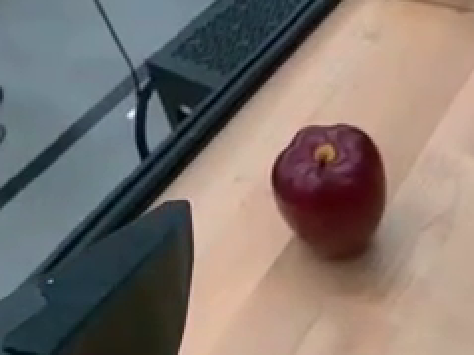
### Depth of the red apple from the viewer?
[A] 241mm
[B] 368mm
B

### width of the red apple?
[A] 11mm
[B] 37mm
[C] 20mm
[D] 68mm
D

